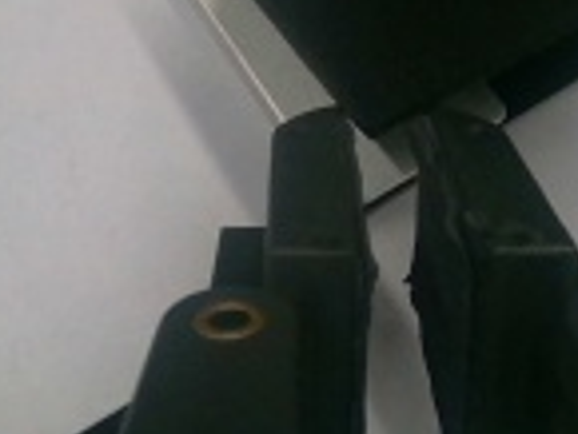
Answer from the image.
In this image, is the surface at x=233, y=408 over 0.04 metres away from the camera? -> Yes
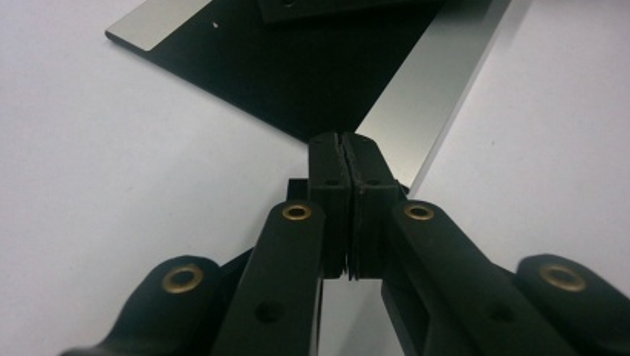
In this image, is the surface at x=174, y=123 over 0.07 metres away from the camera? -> Yes
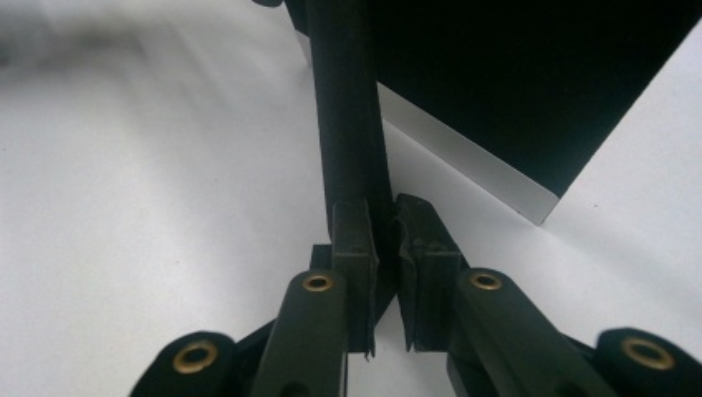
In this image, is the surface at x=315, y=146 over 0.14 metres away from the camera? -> Yes
